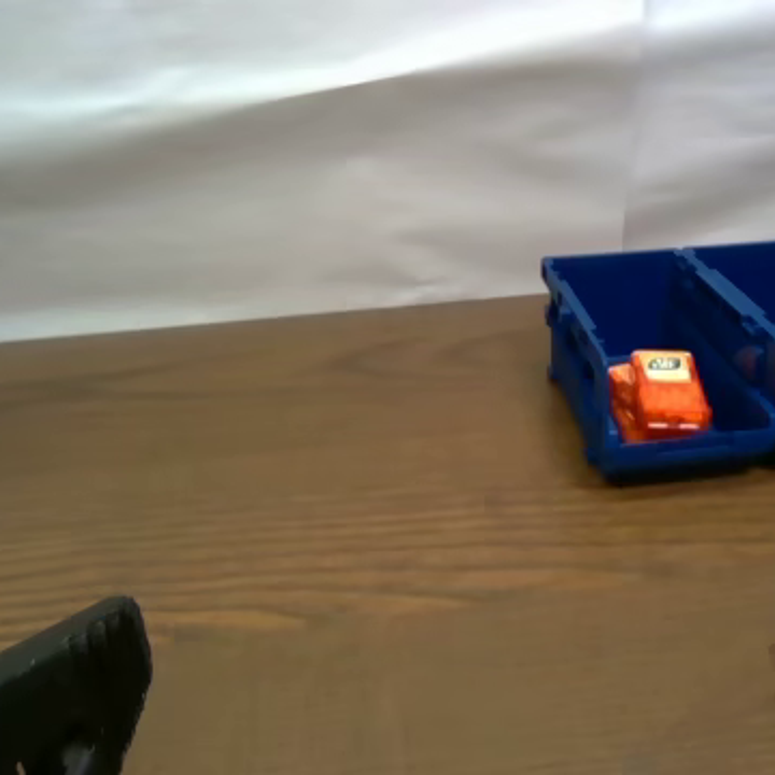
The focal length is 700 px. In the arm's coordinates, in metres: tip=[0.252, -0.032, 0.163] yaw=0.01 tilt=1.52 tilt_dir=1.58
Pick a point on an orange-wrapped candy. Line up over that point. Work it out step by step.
Orange-wrapped candy: pixel (653, 384)
Spot straight below the gripper: below the picture
Error right in the picture ~ 0.082 m
Error up in the picture ~ 0.284 m
Picture right, in the arm's axes = (cos(yaw), sin(yaw)) = (cos(0.01), sin(0.01)) = (1.000, 0.010)
Picture up, in the arm's axes = (-sin(yaw), cos(yaw)) = (-0.010, 1.000)
Move = error right * picture right + error up * picture up = 0.082 * (1.000, 0.010) + 0.284 * (-0.010, 1.000) = (0.079, 0.285) m
New position = tip + move = (0.252, -0.032) + (0.079, 0.285) = (0.331, 0.253) m
Distance to move = sqrt(0.079**2 + 0.285**2) = 0.296 m
Lined up before moving (within 0.02 m)? 0.296 >= 0.02, so no
